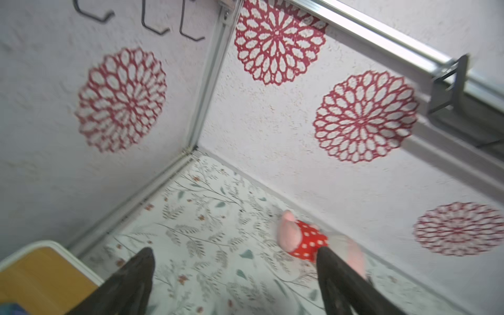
**After going 30 centimetres forward, am I still short of the pink plush toy seen at 300,237?**
no

**right shift needed to reach the pink plush toy seen at 300,237?**
yes

